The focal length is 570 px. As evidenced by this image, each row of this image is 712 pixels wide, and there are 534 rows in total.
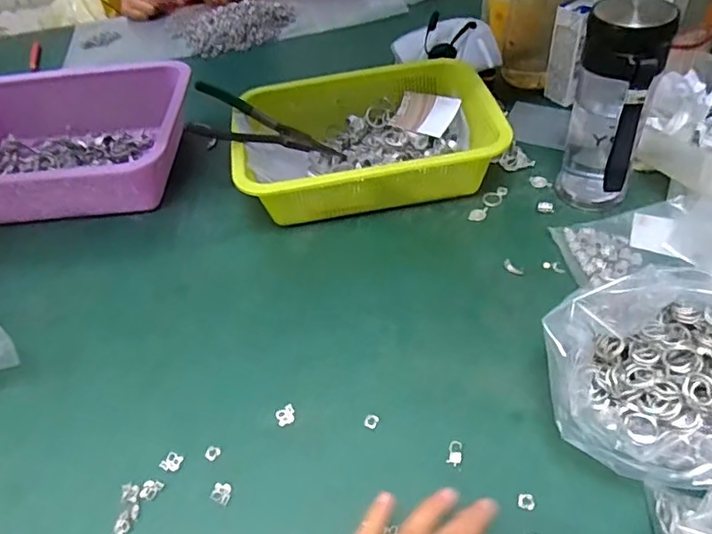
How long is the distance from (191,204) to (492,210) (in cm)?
32.4

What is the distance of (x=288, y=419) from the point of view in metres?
0.428

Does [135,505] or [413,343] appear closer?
[135,505]

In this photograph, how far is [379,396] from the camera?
0.433 meters

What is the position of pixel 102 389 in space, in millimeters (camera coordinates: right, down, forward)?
(-205, 99, 462)

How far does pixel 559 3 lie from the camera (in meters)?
0.646

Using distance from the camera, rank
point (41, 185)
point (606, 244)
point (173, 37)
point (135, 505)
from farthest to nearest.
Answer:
point (173, 37) > point (41, 185) > point (606, 244) > point (135, 505)

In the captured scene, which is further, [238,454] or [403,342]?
[403,342]

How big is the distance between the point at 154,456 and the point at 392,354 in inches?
7.57

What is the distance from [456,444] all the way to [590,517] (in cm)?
9.3

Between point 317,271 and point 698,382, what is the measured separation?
311 millimetres

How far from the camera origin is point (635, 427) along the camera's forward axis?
368 millimetres

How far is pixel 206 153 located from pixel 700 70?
1.885ft

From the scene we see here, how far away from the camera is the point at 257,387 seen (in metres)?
0.451

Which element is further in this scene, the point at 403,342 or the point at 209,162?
the point at 209,162

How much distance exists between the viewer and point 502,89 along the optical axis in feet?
2.380

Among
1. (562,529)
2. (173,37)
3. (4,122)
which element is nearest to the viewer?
(562,529)

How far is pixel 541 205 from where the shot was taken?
0.557m

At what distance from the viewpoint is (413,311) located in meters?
0.481

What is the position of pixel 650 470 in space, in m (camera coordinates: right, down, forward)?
(0.166, 0.114, 0.321)

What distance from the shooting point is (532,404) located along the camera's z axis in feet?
1.362

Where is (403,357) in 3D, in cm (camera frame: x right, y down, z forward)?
(3.7, 7.2, 45.2)

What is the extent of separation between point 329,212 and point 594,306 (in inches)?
10.80
